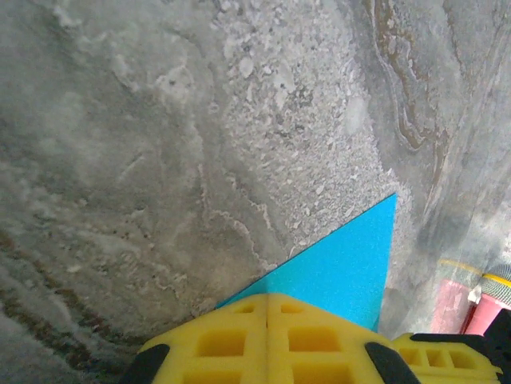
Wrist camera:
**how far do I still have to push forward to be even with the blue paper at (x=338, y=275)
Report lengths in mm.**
~28 mm

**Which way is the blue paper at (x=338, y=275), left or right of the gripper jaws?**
right

